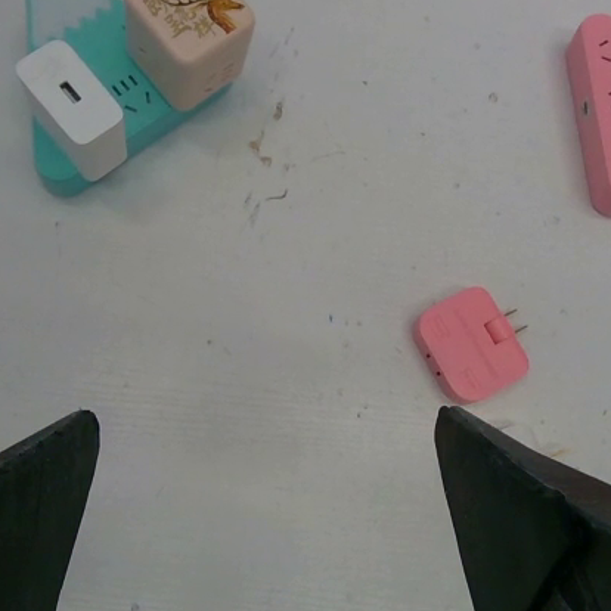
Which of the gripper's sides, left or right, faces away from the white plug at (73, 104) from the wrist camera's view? right
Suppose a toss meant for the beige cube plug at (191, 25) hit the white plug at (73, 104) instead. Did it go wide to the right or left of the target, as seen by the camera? left
